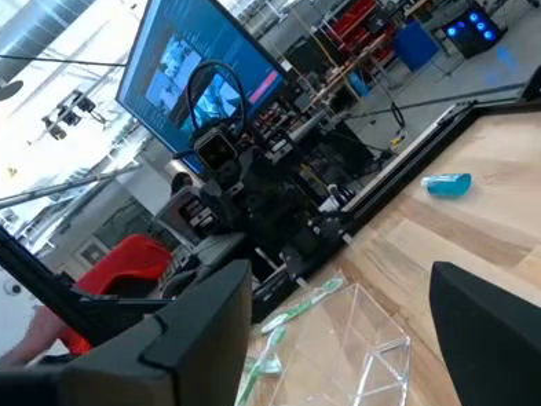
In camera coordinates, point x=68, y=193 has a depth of 493.0 centimetres.
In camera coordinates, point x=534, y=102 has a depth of 58.4 centimetres.
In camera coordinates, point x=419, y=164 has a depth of 75.5 centimetres.
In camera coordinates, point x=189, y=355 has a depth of 6.6 centimetres.
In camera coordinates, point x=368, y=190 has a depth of 84.2 centimetres.
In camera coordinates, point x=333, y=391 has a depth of 45.0 centimetres.
